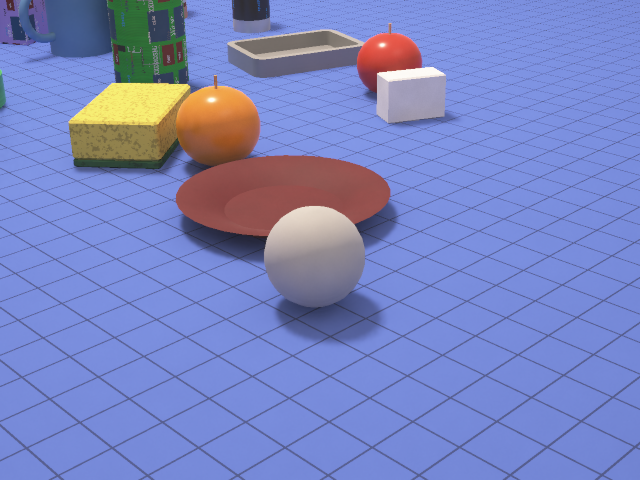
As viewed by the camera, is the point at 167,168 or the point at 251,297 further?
the point at 167,168

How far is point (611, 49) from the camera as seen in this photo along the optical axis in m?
1.076

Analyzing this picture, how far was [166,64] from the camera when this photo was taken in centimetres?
92.7

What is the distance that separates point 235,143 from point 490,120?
248mm

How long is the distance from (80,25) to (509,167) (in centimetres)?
54.8

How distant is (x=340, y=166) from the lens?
71.5 centimetres

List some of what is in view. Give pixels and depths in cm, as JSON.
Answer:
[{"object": "block", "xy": [411, 95], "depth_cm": 84.4}, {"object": "tray", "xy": [292, 46], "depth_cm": 108.5}]

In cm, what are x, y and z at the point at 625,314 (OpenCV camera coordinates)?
(16.9, 4.1, 53.7)

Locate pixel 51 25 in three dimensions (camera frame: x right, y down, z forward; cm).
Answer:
(-29.7, -23.8, 107.7)

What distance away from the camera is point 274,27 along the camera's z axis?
1.203 metres

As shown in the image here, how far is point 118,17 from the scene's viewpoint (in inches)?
35.80

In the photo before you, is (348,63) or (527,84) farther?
(348,63)

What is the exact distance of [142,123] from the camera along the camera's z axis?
0.742 meters

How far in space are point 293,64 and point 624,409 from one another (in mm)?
627

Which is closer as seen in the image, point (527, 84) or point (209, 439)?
point (209, 439)

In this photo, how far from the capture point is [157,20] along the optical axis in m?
0.907

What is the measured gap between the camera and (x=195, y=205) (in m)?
0.655

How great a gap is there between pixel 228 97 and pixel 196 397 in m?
0.319
